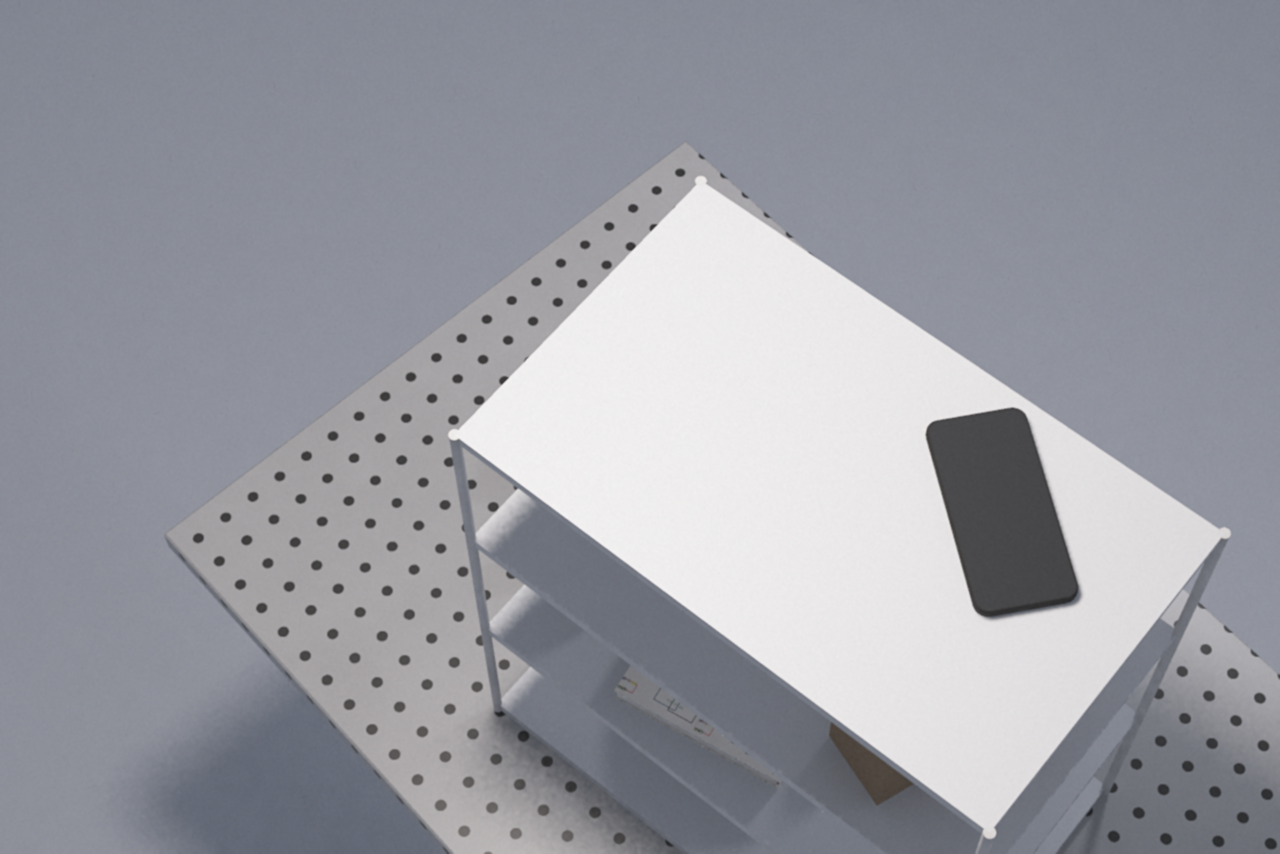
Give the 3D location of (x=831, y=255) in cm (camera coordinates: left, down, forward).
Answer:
(-27.0, -24.2, 341.6)

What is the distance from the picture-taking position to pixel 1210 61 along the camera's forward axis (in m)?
3.57

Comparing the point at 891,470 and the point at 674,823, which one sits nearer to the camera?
the point at 891,470

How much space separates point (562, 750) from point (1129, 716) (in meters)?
0.49

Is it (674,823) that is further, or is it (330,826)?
(330,826)

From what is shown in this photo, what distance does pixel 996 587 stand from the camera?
5.341 ft

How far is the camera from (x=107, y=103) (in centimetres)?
355.2

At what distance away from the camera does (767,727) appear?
5.801ft

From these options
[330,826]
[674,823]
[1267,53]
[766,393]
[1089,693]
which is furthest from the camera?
[1267,53]

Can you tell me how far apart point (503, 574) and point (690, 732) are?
0.34m

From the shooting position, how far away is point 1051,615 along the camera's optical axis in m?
1.63

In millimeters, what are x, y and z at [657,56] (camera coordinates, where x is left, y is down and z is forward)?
(-26, -548, 3584)

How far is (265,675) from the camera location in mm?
3120

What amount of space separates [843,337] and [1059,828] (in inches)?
22.68

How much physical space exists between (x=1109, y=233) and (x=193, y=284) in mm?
1293

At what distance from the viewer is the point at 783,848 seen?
1898 mm

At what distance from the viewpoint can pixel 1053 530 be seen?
1.65 meters
